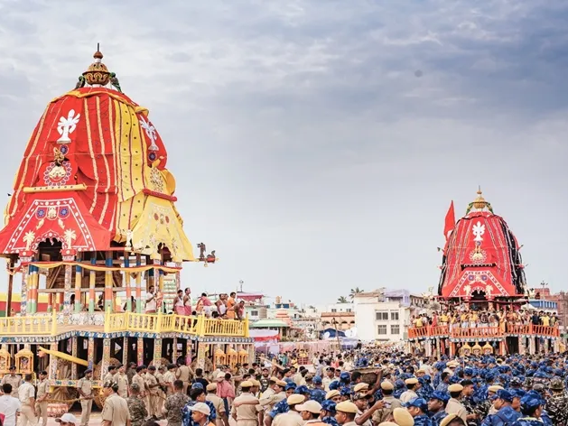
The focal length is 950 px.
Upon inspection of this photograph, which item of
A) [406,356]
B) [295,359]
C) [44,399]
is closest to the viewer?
[44,399]

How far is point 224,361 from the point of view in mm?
30772

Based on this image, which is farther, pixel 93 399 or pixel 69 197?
pixel 69 197

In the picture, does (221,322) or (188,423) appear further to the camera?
(221,322)

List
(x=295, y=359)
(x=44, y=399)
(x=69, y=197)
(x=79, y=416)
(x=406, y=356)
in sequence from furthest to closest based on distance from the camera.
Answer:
(x=295, y=359), (x=406, y=356), (x=69, y=197), (x=79, y=416), (x=44, y=399)

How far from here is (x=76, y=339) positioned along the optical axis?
28053 mm

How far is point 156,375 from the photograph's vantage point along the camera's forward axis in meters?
22.6

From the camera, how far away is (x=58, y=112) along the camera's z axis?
31455mm

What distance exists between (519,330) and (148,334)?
3568 cm

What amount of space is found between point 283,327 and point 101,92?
163 ft

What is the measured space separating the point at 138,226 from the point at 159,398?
8459 millimetres

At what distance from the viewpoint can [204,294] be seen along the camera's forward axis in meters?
32.9

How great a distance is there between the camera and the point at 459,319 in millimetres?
58571

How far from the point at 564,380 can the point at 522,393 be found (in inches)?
308

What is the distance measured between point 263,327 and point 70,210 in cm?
4943

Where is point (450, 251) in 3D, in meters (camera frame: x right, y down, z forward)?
(12.29, 2.84, 70.50)

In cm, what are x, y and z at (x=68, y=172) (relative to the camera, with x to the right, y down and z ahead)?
(-693, -129, 3043)

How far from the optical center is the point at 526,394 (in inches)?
406

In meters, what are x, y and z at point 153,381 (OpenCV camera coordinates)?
(-2.99, 3.88, 21.85)

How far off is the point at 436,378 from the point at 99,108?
55.1ft

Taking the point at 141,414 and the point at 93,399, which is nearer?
the point at 141,414

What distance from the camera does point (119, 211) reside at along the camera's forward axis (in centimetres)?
3050

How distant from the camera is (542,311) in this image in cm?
6859
